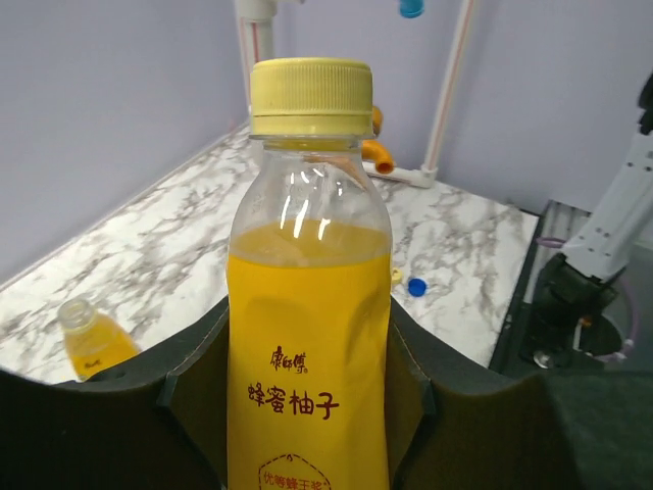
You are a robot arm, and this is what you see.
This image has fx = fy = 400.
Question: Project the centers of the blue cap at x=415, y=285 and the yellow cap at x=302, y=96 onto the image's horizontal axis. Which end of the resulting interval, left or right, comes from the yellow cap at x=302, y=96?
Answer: left

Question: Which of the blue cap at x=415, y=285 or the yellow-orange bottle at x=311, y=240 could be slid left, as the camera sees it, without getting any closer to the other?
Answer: the yellow-orange bottle

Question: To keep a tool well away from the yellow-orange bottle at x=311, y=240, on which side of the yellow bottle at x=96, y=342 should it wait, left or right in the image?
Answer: left

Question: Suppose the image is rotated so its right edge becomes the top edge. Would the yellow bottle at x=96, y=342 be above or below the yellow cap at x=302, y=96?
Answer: below

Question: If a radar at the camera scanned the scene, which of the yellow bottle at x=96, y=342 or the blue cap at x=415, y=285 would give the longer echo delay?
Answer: the blue cap

